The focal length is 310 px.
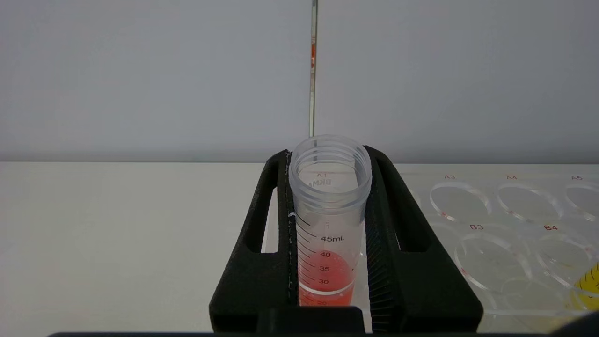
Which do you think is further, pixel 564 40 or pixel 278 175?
pixel 564 40

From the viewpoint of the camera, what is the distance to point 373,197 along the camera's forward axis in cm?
10.7

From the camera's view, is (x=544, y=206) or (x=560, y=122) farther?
(x=560, y=122)

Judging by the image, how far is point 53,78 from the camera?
0.820ft

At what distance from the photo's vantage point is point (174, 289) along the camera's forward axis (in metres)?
0.195

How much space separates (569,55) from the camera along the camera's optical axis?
245mm

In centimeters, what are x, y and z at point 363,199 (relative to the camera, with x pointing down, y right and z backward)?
(1.0, 2.2, -11.0)

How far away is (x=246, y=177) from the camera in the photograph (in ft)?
0.914

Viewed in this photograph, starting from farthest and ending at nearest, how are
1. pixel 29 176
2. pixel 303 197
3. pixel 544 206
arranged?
pixel 29 176, pixel 544 206, pixel 303 197

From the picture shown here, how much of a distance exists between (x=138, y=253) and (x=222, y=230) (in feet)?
0.195

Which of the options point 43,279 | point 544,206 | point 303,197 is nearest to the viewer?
point 303,197

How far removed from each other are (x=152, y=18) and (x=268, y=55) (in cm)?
8.8

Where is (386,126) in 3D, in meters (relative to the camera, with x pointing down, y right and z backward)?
(-0.043, 0.079, -0.282)

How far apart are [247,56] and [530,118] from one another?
0.262 meters

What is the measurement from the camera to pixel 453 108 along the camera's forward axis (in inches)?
10.73

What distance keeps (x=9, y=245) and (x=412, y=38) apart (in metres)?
0.337

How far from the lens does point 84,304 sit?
187 mm

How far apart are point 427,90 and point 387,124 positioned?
1.74 inches

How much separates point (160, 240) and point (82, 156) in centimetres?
15.2

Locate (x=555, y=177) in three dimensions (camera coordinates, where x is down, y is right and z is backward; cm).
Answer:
(0.4, 23.7, -28.2)

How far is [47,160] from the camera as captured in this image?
1.000 ft

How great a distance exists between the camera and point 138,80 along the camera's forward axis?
25.2 centimetres

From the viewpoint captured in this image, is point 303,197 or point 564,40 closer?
point 303,197
